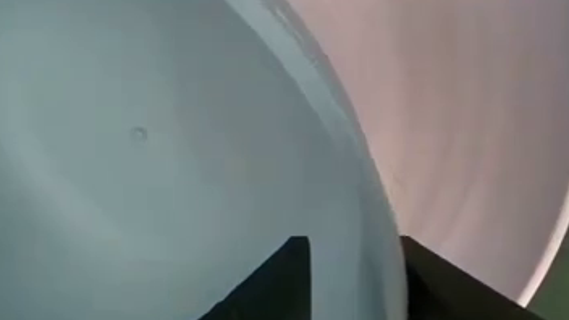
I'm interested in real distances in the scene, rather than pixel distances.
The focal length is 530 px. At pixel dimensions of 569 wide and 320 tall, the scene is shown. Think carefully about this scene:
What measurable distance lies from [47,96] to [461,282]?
0.391 ft

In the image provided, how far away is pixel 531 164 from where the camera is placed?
10.6cm

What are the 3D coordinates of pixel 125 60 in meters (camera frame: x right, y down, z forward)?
(-0.041, -0.026, 0.138)

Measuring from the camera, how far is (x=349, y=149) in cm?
8.0

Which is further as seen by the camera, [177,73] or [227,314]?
[177,73]

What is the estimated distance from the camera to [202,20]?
5.01 inches

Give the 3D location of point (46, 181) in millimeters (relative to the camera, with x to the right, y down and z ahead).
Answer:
(-70, 7, 157)

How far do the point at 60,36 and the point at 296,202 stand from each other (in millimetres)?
75

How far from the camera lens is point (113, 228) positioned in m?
0.159

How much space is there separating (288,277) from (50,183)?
102 millimetres

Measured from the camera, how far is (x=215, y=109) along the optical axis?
13.8 cm

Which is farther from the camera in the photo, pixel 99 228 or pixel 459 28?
pixel 99 228

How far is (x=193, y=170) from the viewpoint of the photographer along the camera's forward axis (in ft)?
0.485

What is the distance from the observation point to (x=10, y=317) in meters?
0.154

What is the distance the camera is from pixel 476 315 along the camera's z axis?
0.068m

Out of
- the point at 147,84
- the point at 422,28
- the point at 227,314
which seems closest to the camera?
the point at 227,314

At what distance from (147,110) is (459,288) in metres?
0.097

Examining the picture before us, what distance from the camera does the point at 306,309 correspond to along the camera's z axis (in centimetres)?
8.0

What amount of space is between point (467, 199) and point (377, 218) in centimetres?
4.7

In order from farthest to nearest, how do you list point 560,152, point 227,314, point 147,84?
1. point 147,84
2. point 560,152
3. point 227,314

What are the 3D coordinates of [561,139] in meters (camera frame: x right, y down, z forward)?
(0.053, -0.004, 0.098)

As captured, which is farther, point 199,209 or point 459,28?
point 199,209
